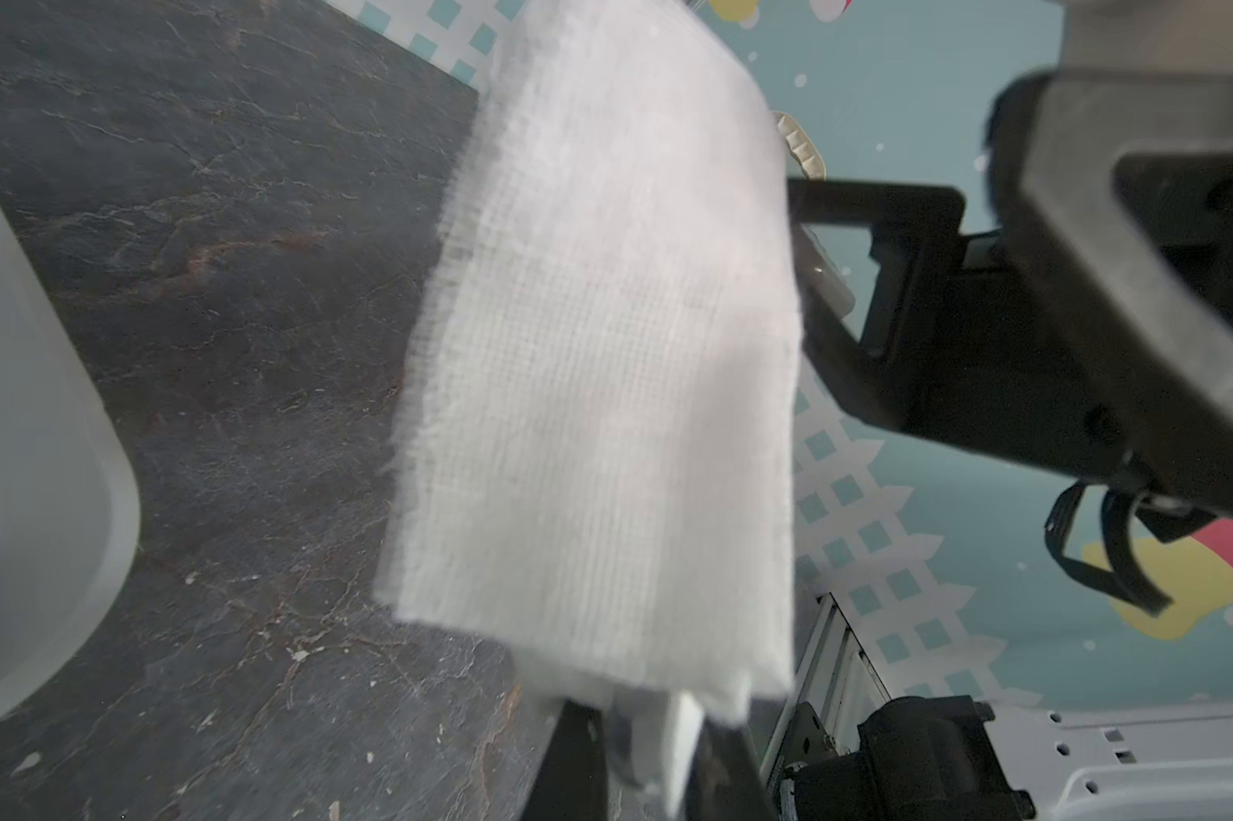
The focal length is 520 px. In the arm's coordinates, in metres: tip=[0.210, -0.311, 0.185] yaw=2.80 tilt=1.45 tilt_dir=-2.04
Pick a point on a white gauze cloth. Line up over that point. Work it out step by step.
White gauze cloth: at (590, 533)
Where the gripper would land: below the picture
Error right in the picture ≈ -0.035 m
Error up in the picture ≈ -0.001 m
Picture right, in the arm's axes = (cos(yaw), sin(yaw)) = (cos(2.80), sin(2.80)) = (-0.942, 0.335)
Picture up, in the arm's axes = (-sin(yaw), cos(yaw)) = (-0.335, -0.942)
Move = error right × picture right + error up × picture up = -0.035 × (-0.942, 0.335) + (-0.001) × (-0.335, -0.942) = (0.033, -0.011) m
Goal = tip + move = (0.210, -0.311) + (0.033, -0.011) = (0.243, -0.322) m
Length of the move = √(0.033² + (-0.011)²) = 0.035 m
Lined up before moving (within 0.02 m)? 0.035 ≥ 0.02, so no
